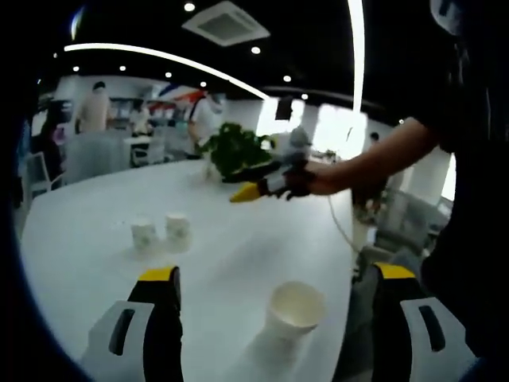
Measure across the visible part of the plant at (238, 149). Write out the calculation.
True size ≈ 23.6 cm
Edge pixels: (218, 170), (254, 133)
Size in the image = √((254 − 218)² + (170 − 133)²) = 52 px
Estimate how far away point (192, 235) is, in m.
0.40
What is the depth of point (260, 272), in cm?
33.8
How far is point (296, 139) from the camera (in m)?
0.30
